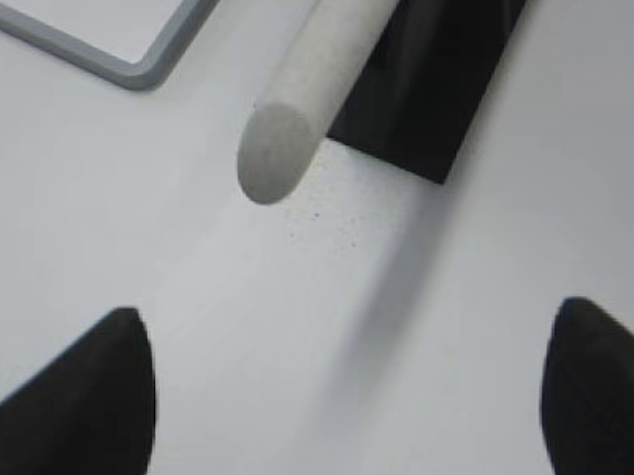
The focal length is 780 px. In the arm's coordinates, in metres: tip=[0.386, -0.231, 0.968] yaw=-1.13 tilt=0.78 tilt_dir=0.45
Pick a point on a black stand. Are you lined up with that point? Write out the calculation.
Black stand: pixel (409, 111)
Going straight down, the gripper lands at: (348, 443)
Offset right in the picture: about 0.029 m
Offset up in the picture: about 0.142 m
Picture right, in the arm's axes = (cos(yaw), sin(yaw)) = (cos(-1.13), sin(-1.13)) = (0.427, -0.904)
Picture up, in the arm's axes = (-sin(yaw), cos(yaw)) = (0.904, 0.427)
Move = offset right * picture right + offset up * picture up = 0.029 * (0.427, -0.904) + 0.142 * (0.904, 0.427) = (0.141, 0.034) m
New position = tip + move = (0.386, -0.231) + (0.141, 0.034) = (0.527, -0.197) m
Length of the move = sqrt(0.141^2 + 0.034^2) = 0.145 m
Lined up (within 0.02 m)? 0.145 >= 0.02, so no
